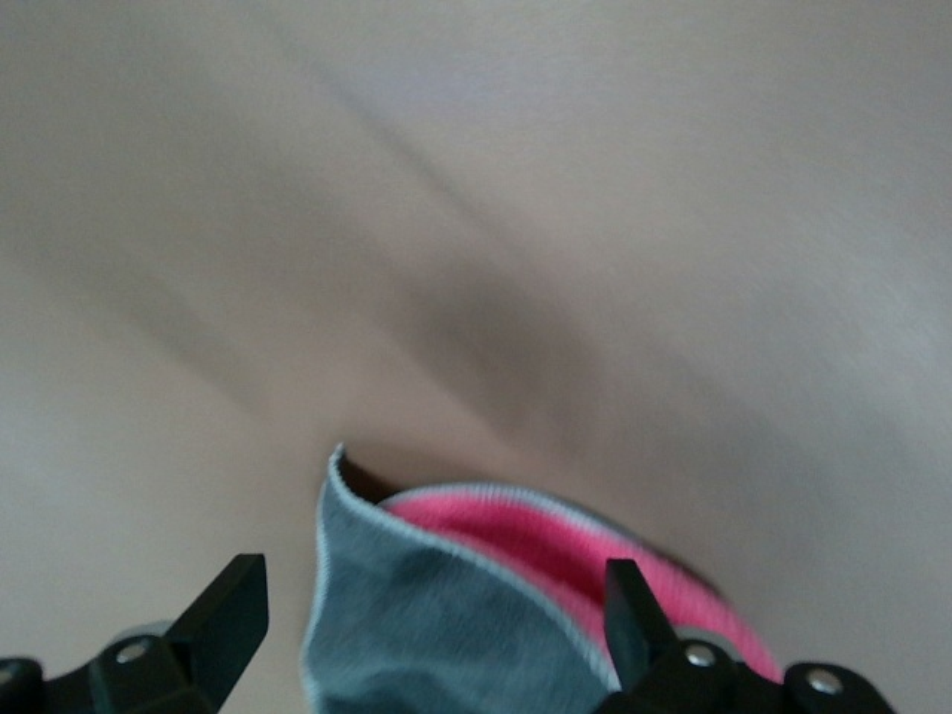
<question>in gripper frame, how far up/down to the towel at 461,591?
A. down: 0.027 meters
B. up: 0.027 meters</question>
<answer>A. down: 0.027 meters</answer>
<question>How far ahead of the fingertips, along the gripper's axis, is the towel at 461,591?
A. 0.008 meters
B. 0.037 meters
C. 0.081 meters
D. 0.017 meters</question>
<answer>B. 0.037 meters</answer>
